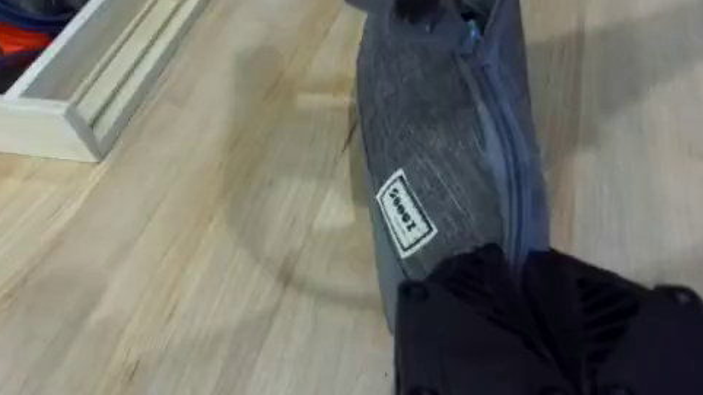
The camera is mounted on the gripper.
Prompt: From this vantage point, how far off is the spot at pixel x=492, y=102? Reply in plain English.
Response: The spot at pixel x=492, y=102 sits 21.4 cm from the camera.

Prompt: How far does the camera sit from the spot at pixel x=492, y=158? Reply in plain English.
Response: The depth of the spot at pixel x=492, y=158 is 20.8 cm.

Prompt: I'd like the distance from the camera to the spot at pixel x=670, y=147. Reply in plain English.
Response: The range from the camera to the spot at pixel x=670, y=147 is 30.0 cm.

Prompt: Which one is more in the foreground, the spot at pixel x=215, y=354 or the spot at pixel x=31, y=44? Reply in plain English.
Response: Weighing the spot at pixel x=215, y=354 against the spot at pixel x=31, y=44 for camera distance, the nearer is the spot at pixel x=215, y=354.

